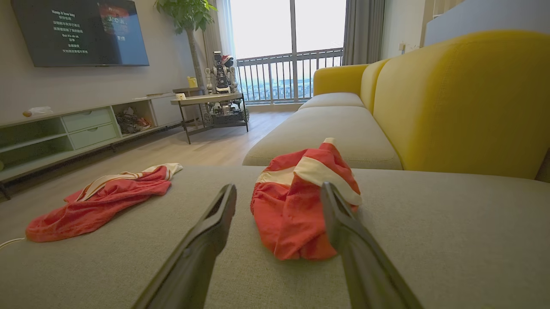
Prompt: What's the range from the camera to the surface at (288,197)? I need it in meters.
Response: 0.278 meters

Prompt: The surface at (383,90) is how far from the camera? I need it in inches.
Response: 47.7 inches

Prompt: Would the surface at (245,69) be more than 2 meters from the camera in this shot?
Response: Yep

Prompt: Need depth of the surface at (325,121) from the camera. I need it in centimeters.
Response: 115.3 centimeters

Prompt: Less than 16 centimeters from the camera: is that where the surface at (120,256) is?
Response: Nope

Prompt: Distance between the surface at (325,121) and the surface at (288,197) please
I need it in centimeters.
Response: 96.4 centimeters

